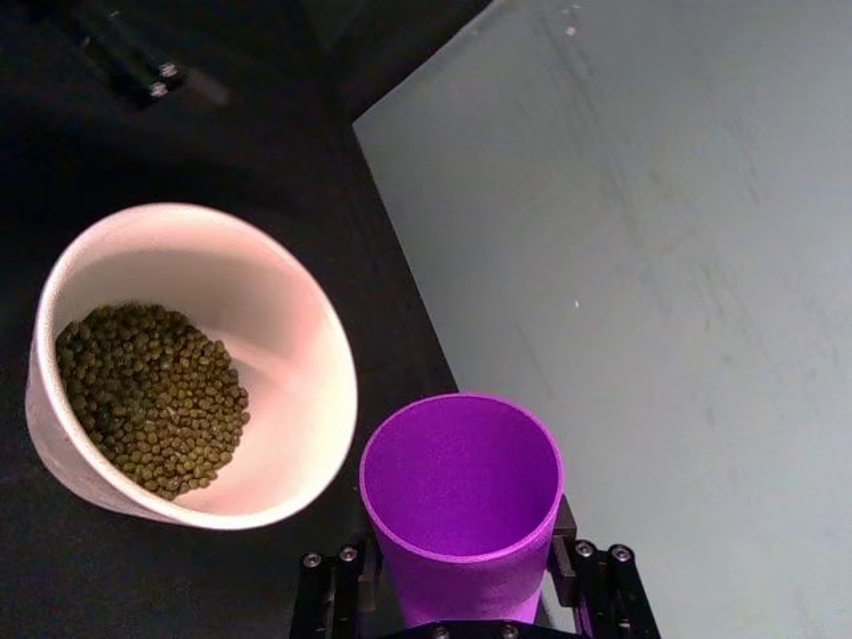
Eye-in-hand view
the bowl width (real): 132 mm
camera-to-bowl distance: 239 mm
